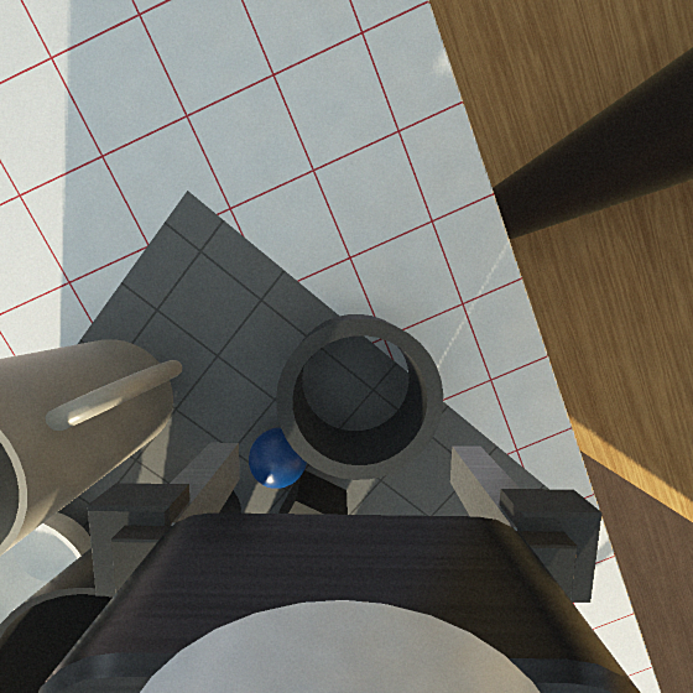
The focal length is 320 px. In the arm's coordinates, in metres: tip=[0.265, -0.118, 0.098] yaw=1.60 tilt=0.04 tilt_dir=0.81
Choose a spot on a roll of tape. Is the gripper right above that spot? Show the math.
Roll of tape: pixel (371, 443)
Where the gripper would land: (342, 398)
Offset right in the picture: about 0.019 m
Offset up in the picture: about -0.023 m
Picture right, in the arm's axes = (cos(yaw), sin(yaw)) = (cos(1.60), sin(1.60)) = (-0.029, 1.000)
Picture up, in the arm's axes = (-sin(yaw), cos(yaw)) = (-1.000, -0.029)
Move = offset right * picture right + offset up * picture up = 0.019 * (-0.029, 1.000) + (-0.023) * (-1.000, -0.029) = (0.022, 0.020) m
Goal = tip + move = (0.265, -0.118) + (0.022, 0.020) = (0.287, -0.098) m
Length of the move = sqrt(0.022^2 + 0.020^2) = 0.030 m
Lined up (within 0.02 m)? 0.030 >= 0.02, so no
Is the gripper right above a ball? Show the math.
Ball: pixel (275, 460)
Where the gripper would land: (342, 398)
Offset right in the picture: about -0.041 m
Offset up in the picture: about -0.027 m
Picture right, in the arm's axes = (cos(yaw), sin(yaw)) = (cos(1.60), sin(1.60)) = (-0.029, 1.000)
Picture up, in the arm's axes = (-sin(yaw), cos(yaw)) = (-1.000, -0.029)
Move = offset right * picture right + offset up * picture up = -0.041 * (-0.029, 1.000) + (-0.027) * (-1.000, -0.029) = (0.028, -0.040) m
Goal = tip + move = (0.265, -0.118) + (0.028, -0.040) = (0.293, -0.158) m
Length of the move = sqrt(0.028^2 + (-0.040)^2) = 0.049 m
Lined up (within 0.02 m)? 0.049 >= 0.02, so no
